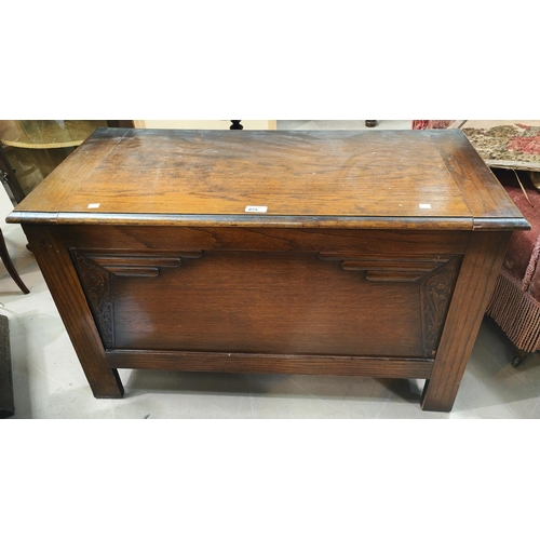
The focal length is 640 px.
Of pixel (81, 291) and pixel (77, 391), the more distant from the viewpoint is pixel (77, 391).
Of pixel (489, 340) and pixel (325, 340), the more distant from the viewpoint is pixel (489, 340).
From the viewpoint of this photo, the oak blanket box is 1.35 m away.
